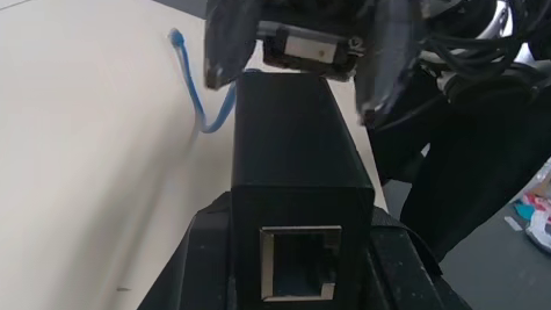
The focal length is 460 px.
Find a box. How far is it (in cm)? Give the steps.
Location: (296, 240)
Endpoints: (233, 253), (364, 253)
Apparent size = 364 - 233 = 131 px
Actual size: about 2.0 cm
Depth = focal length * actual size / apparent size = 460 * 2.0 / 131 = 7.0 cm
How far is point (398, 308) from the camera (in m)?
0.063
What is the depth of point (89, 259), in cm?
23.3
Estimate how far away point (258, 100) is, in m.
0.099
